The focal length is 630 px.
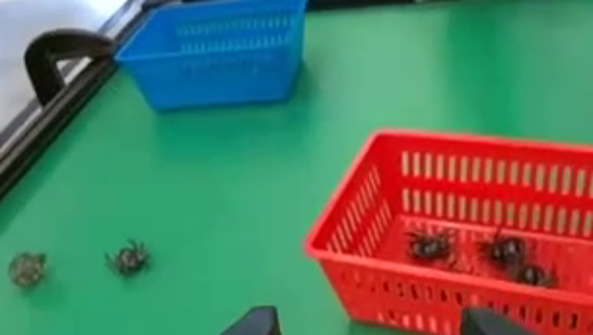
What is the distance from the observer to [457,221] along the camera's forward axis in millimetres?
373

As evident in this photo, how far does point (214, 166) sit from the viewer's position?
1.592 feet

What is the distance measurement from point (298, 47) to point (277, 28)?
5.2cm

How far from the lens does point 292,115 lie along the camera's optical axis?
53.2 centimetres

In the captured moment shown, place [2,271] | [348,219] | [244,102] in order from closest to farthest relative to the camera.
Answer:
[348,219], [2,271], [244,102]

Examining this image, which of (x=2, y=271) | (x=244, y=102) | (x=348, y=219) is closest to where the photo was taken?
(x=348, y=219)

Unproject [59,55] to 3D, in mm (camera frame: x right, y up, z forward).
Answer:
(-240, 112, 656)

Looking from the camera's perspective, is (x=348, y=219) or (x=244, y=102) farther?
(x=244, y=102)

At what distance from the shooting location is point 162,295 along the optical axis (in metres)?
0.377

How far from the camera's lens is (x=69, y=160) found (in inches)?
20.93

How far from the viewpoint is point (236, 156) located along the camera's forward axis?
0.493 m

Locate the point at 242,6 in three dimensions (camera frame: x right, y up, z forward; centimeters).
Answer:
(-5.1, 15.1, 61.6)

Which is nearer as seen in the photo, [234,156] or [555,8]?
[234,156]

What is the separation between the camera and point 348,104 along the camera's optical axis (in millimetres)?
532

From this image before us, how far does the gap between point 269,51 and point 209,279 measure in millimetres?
216

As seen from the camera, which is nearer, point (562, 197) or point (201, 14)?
point (562, 197)

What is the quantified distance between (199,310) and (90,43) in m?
0.385

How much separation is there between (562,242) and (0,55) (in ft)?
10.364

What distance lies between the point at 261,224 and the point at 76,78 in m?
0.322

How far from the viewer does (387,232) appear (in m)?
0.377

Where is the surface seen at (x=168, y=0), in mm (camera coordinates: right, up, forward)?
(-153, 198, 781)

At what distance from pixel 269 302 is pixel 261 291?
0.037ft

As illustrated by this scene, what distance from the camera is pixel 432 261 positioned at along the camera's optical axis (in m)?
0.353
